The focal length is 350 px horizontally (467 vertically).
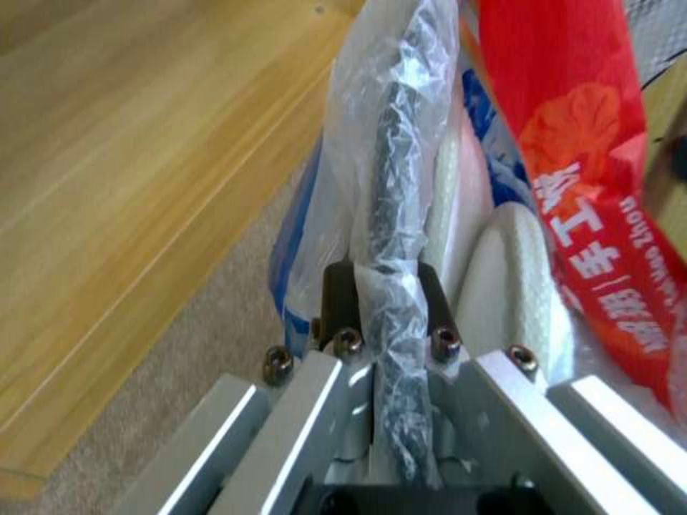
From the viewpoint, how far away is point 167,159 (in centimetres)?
37.0

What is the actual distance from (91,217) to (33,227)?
0.047m

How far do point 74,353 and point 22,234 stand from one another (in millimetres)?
109

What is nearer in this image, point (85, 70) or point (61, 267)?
point (61, 267)

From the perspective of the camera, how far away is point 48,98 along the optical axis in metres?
0.379

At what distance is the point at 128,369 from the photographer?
0.347m

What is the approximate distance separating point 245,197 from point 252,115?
74 mm

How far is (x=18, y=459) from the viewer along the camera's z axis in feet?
0.901

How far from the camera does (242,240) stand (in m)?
0.437

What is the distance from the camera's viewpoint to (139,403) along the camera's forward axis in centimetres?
34.4

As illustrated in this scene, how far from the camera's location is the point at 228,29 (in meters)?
0.475

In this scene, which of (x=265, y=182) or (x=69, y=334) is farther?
(x=265, y=182)

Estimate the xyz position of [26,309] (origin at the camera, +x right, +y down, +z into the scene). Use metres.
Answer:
(-0.262, 0.030, 0.286)

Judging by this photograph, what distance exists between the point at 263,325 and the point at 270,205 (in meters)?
0.135

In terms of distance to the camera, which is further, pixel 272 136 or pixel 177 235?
pixel 272 136

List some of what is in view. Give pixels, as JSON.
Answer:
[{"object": "red packet", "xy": [580, 157]}]

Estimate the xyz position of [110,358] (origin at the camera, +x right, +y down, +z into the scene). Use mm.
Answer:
(-213, 68, 319)

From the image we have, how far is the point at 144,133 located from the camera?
37.9cm
